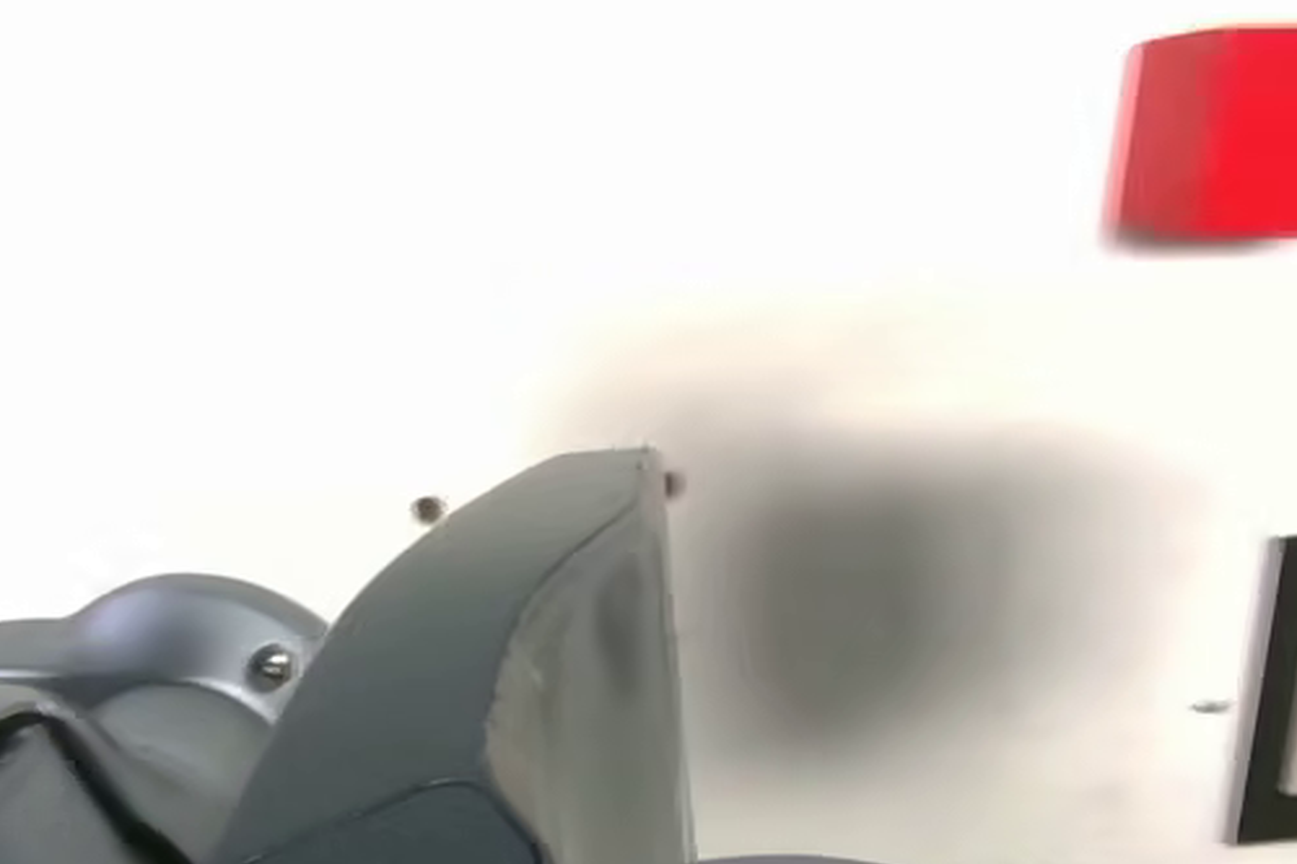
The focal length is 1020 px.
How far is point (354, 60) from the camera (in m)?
0.232
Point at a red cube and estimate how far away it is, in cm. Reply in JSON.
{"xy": [1259, 131], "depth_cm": 20.4}
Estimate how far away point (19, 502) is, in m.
0.273
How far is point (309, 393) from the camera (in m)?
0.262
